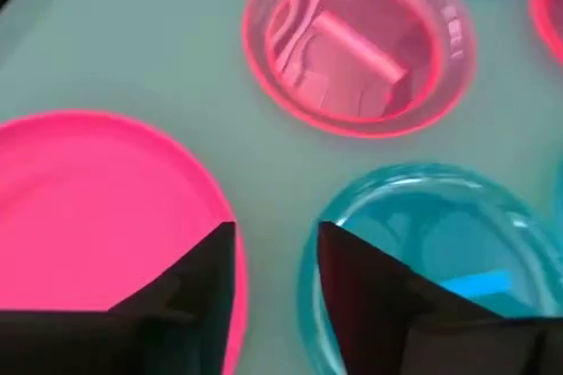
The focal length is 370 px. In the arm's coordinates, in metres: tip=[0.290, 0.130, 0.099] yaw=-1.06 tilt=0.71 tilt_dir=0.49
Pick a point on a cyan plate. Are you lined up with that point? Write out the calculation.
Cyan plate: at (433, 231)
Going straight down, the gripper lands at: (255, 272)
Error right in the image ≈ 0.102 m
Error up in the image ≈ 0.022 m
Image right, in the arm's axes = (cos(yaw), sin(yaw)) = (cos(-1.06), sin(-1.06)) = (0.489, -0.872)
Image up, in the arm's axes = (-sin(yaw), cos(yaw)) = (0.872, 0.489)
Move = error right × image right + error up × image up = 0.102 × (0.489, -0.872) + 0.022 × (0.872, 0.489) = (0.069, -0.078) m
Goal = tip + move = (0.290, 0.130) + (0.069, -0.078) = (0.359, 0.052) m
Length of the move = √(0.069² + (-0.078)²) = 0.104 m
Lined up (within 0.02 m)? 0.104 ≥ 0.02, so no
